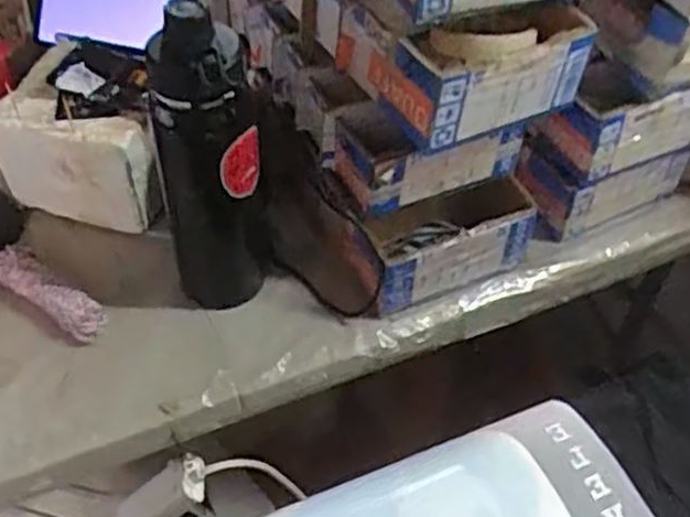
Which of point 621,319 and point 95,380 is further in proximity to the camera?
point 621,319

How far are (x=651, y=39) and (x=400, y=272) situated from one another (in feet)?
0.91

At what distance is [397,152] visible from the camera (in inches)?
24.51

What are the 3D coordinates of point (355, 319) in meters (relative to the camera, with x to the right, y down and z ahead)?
(0.009, 0.054, 0.695)

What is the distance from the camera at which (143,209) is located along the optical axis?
0.76 m

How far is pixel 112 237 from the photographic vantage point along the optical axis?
2.598 feet

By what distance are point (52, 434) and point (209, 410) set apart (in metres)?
0.12

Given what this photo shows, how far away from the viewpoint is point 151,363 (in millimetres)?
674

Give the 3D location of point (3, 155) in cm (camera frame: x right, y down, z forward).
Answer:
(-32.3, -9.7, 74.5)

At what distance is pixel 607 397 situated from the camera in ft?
1.64

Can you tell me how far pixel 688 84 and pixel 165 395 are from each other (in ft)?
1.71

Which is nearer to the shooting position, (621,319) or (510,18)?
(510,18)

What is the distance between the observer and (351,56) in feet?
2.10

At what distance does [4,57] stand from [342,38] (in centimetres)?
43.7

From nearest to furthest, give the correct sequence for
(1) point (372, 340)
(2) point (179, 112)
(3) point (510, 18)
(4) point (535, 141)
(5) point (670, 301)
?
(2) point (179, 112) → (3) point (510, 18) → (1) point (372, 340) → (4) point (535, 141) → (5) point (670, 301)

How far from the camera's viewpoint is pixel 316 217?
30.66 inches

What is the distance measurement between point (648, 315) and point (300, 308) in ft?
1.93

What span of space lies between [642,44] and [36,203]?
0.58 m

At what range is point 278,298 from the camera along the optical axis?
0.72m

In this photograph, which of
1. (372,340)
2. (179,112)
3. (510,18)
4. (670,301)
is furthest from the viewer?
(670,301)

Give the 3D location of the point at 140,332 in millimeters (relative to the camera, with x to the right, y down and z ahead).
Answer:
(-181, 65, 699)

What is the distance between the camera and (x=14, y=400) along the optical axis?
64.9 cm

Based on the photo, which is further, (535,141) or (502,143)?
(535,141)
